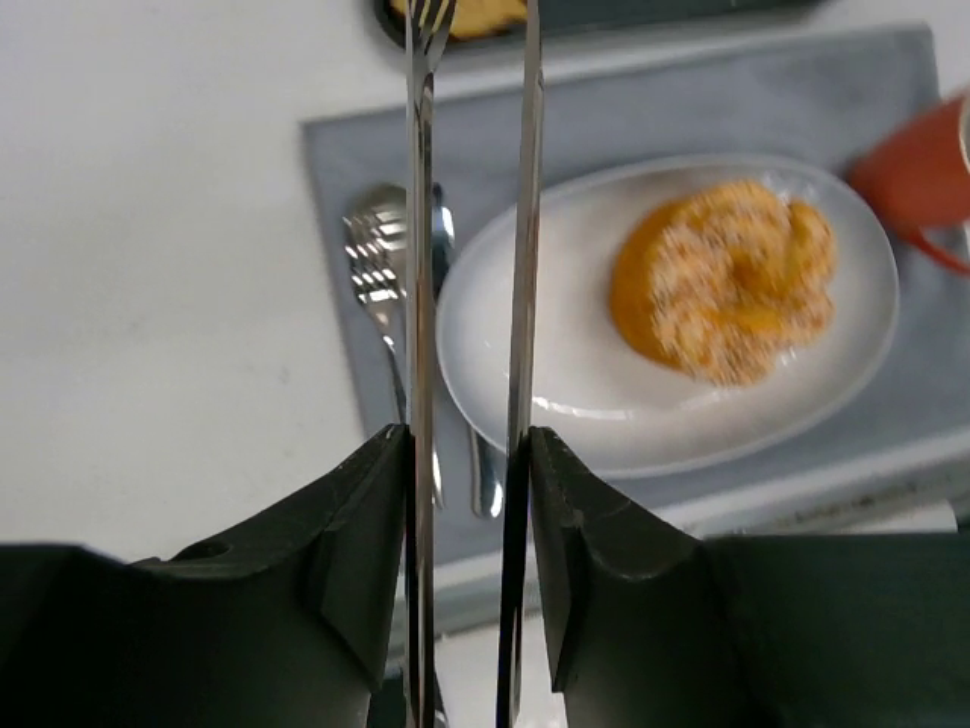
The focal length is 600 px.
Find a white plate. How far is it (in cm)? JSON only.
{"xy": [631, 416], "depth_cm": 40.0}
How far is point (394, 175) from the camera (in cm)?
37.8
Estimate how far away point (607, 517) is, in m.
0.09
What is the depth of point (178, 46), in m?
0.37
